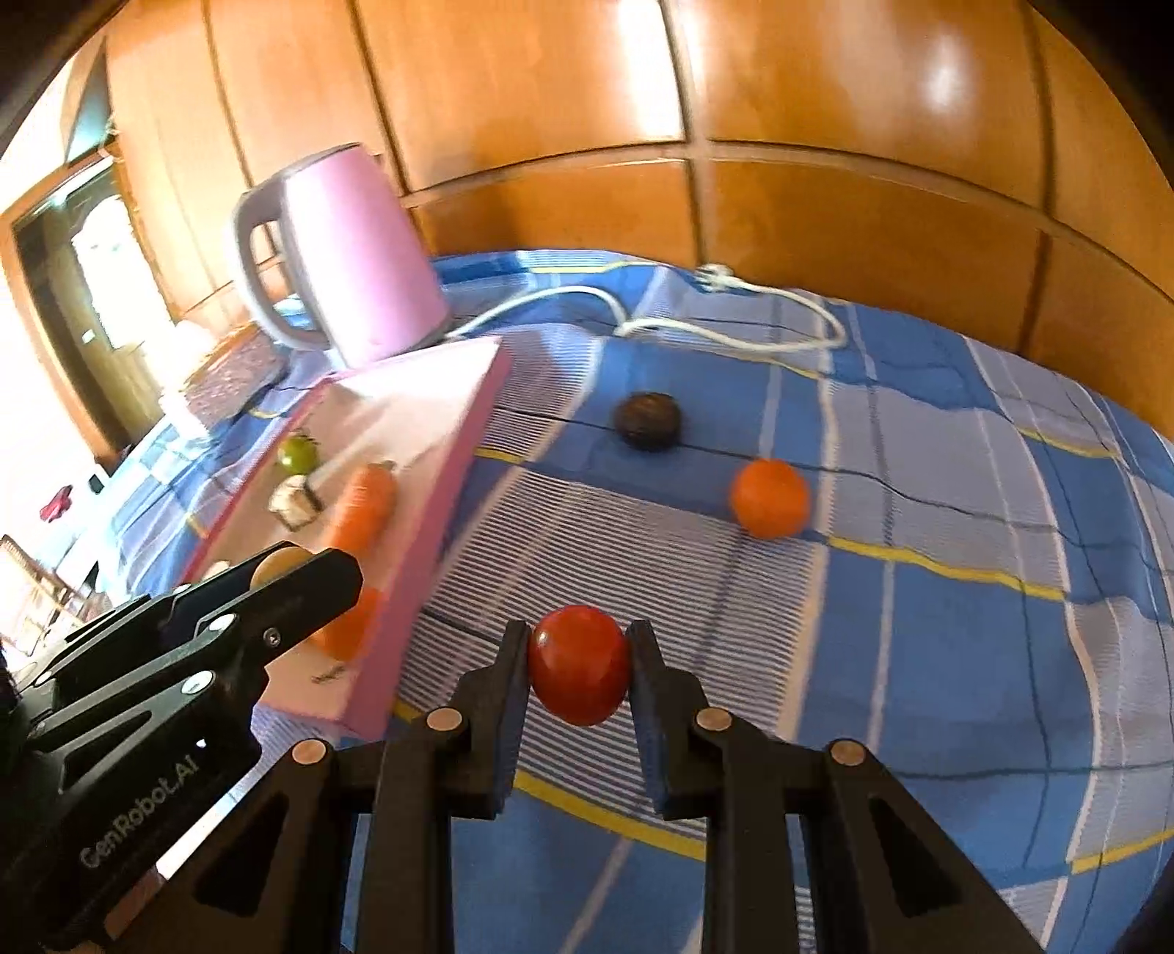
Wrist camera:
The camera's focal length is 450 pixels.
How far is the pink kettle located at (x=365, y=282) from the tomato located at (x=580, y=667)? About 39.7 cm.
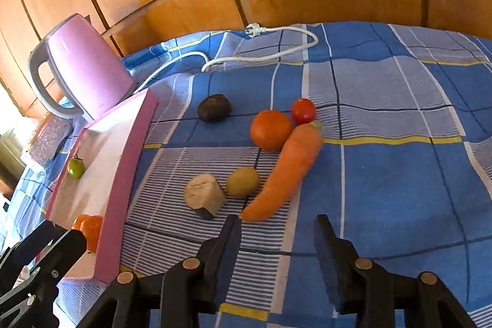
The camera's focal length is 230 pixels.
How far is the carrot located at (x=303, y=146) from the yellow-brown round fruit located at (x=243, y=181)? About 5.6 cm.
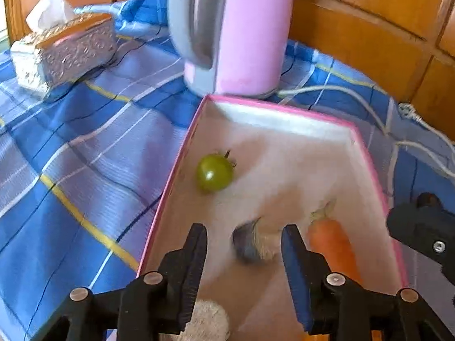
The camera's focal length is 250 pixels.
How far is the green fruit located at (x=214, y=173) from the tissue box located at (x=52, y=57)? About 30.2 cm.
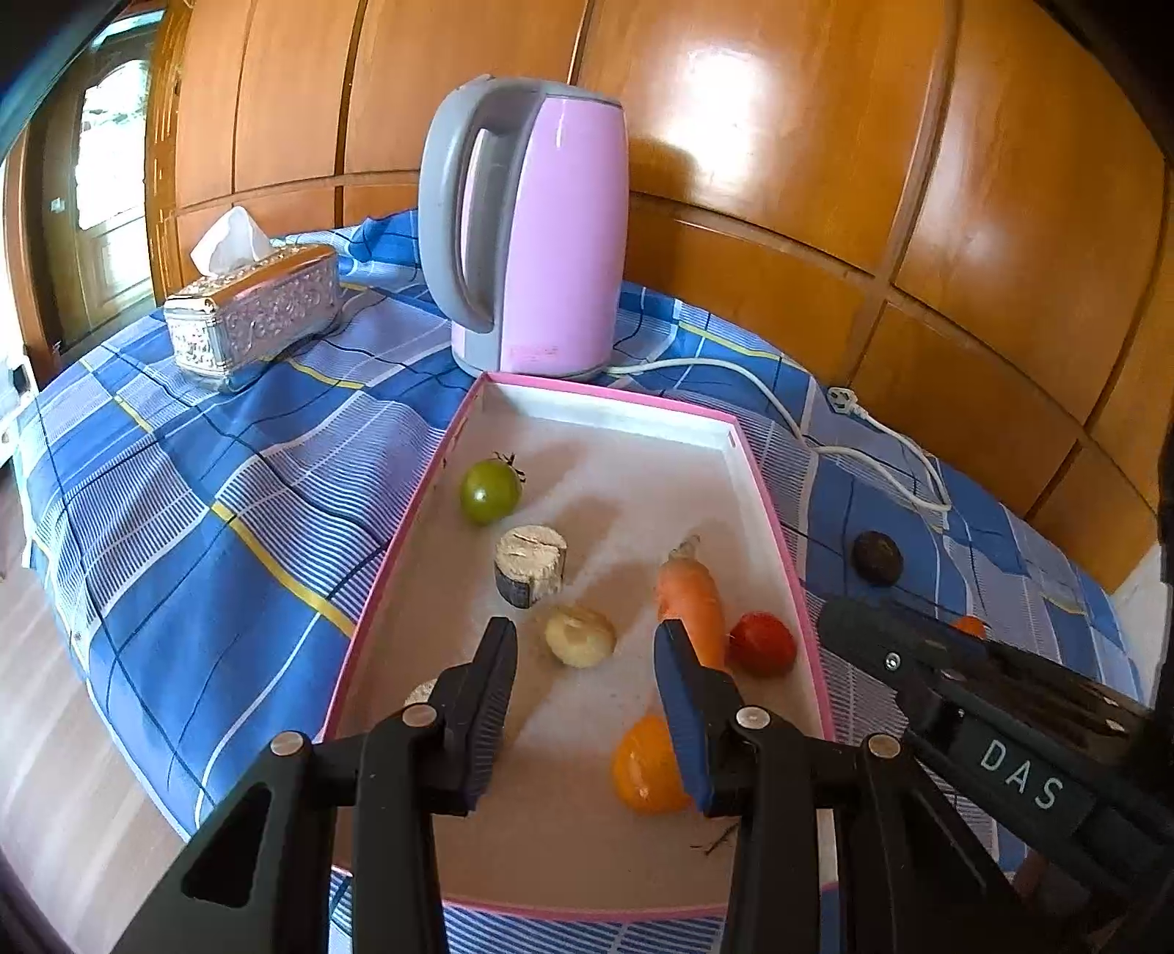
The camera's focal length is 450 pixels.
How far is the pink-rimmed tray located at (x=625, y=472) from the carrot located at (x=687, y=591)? About 11.2 cm.
